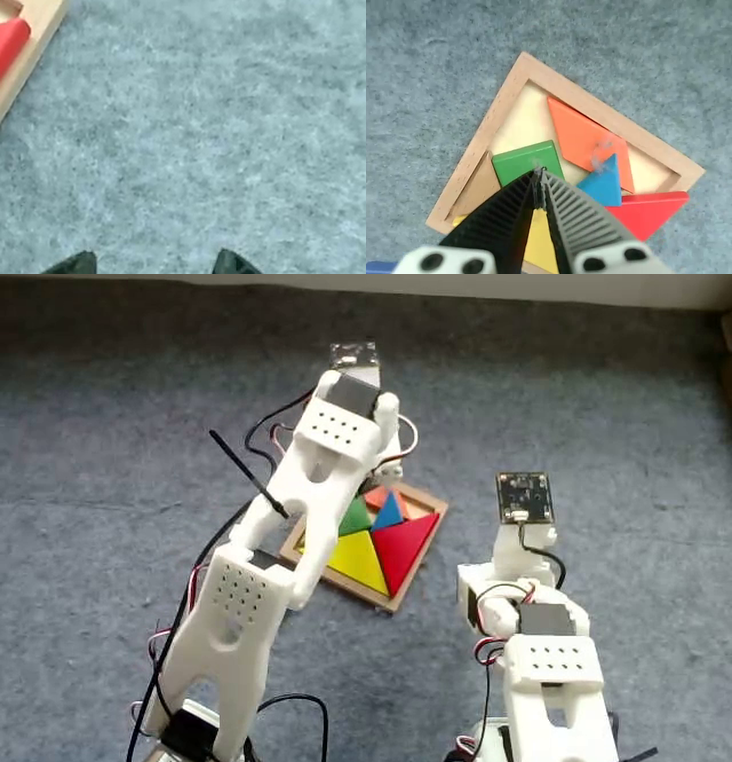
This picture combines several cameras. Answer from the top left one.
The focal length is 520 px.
In the real scene, point <24, 213> and point <318, 155> are separated by 9.2 cm, point to point.
Measured point to point, point <280, 205> and point <147, 131> are 4.7 cm apart.
Judging by eye, point <24, 213> is 15.3 cm from the camera.
Point <318, 155> appears at a camera distance of 16.5 cm.
